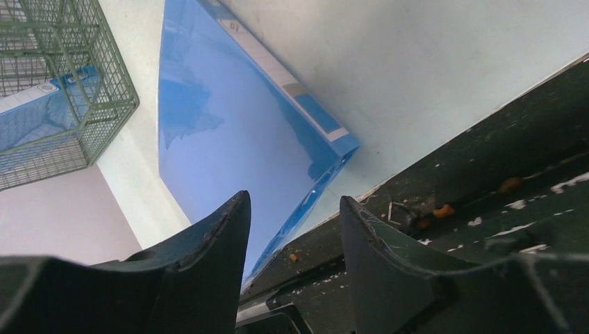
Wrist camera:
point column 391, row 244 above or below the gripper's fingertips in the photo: Below.
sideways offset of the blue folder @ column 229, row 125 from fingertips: Left by 42 mm.
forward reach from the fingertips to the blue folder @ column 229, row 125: 67 mm.
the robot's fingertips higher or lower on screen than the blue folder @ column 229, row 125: Lower.
